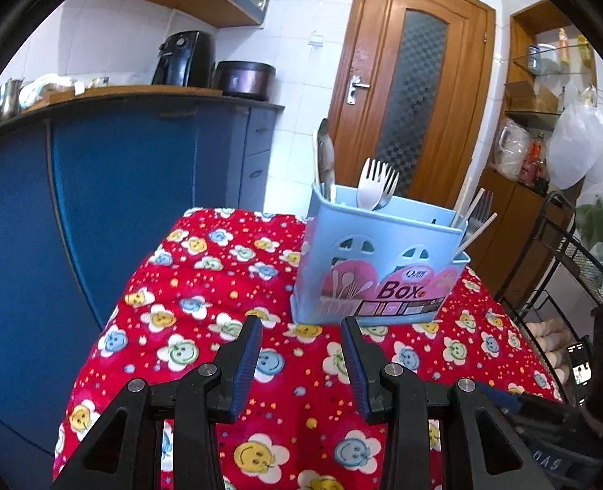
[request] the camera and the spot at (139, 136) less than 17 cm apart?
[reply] No
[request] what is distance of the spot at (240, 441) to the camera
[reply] Estimated at 13.2 cm.
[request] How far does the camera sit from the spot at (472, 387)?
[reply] Its depth is about 5.8 cm.
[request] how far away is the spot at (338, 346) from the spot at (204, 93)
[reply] Straight line: 71.6 cm.
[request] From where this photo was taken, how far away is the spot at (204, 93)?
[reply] The camera is 57.5 cm from the spot at (204, 93).
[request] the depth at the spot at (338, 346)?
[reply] The spot at (338, 346) sits about 21.6 cm away.
